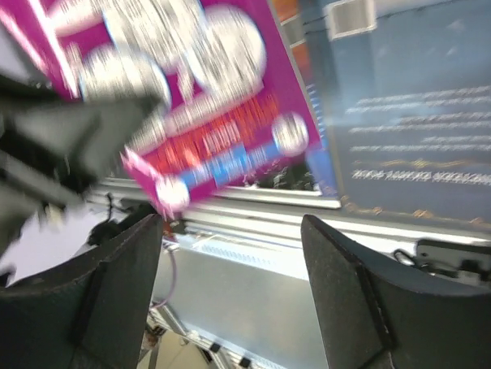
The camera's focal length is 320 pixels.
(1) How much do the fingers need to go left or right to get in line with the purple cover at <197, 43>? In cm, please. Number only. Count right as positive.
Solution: -1.8
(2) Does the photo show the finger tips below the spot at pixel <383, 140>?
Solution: yes
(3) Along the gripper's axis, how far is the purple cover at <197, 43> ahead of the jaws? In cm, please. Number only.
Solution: 8.4
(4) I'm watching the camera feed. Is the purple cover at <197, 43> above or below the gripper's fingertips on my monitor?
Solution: above
